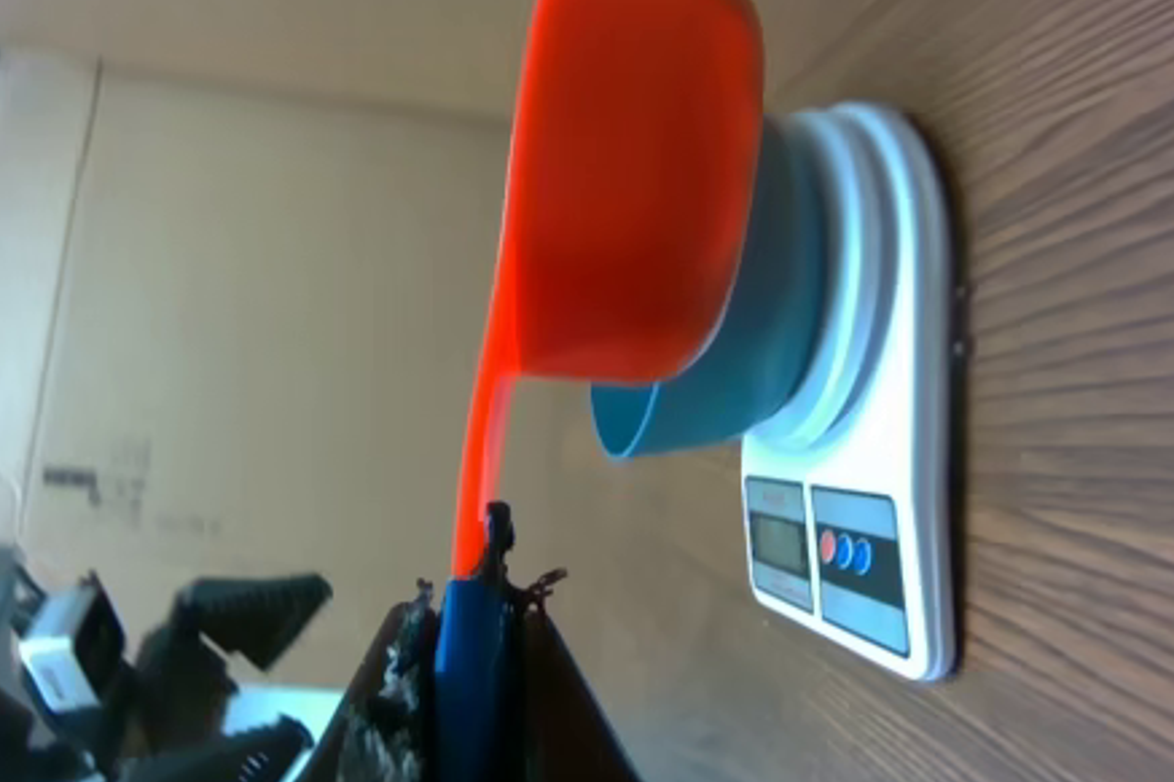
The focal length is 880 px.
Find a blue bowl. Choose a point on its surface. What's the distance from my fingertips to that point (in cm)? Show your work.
Where the fingertips would meet: at (496, 655), depth ≈ 9.5 cm
Blue bowl: at (694, 409), depth ≈ 32.7 cm
Forward = object depth - fingertip depth = 32.7 - 9.5 = 23.2 cm
Right of the fingertips ≈ 7.4 cm
Down from the fingertips ≈ -0.7 cm
Straight-line distance = √(forward² + right² + down²) = √(23.2² + 7.4² + (-0.7)²) = 24.4 cm
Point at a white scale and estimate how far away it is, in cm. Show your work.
Pixel: (847, 460)
Edges: (848, 645), (852, 105)
Apparent size = √((852 - 848)² + (645 - 105)²) = 540 px
Physical size ≈ 21.3 cm
Depth = focal length · physical size / apparent size = 880 · 21.3 / 540 = 34.7 cm
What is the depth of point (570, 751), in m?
0.06
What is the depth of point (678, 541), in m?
0.62
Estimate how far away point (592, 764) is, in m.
0.06
